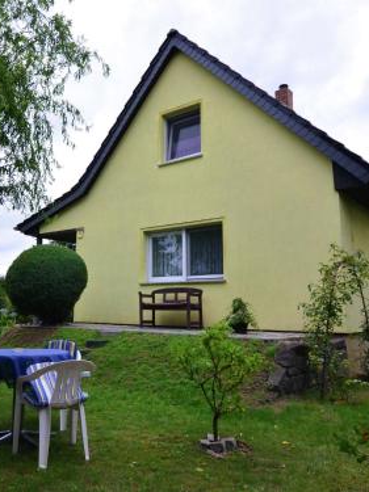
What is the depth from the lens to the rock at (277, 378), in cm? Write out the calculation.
Opposite edges: (280, 366), (270, 389)
Actual size parallel to the image plane ≈ 34.0 cm
Size in the image = √((280 − 270)² + (389 − 366)²) = 25 px
Focal length ≈ 490 px
Distance from the camera = focal length × actual size ÷ size in the image = 490 × 34.0 ÷ 25 = 666.4 cm
